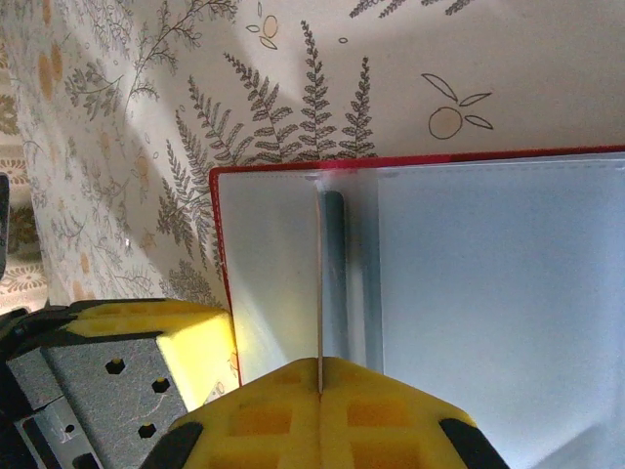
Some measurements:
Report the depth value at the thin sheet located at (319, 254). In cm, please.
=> 12.2 centimeters, roughly.
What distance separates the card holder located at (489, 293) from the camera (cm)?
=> It's about 8.9 centimeters away.
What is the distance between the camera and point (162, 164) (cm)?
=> I'd estimate 20.0 centimeters.
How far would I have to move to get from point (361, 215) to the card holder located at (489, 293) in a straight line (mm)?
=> 40 millimeters
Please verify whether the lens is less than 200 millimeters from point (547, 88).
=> Yes
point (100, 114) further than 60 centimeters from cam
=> No
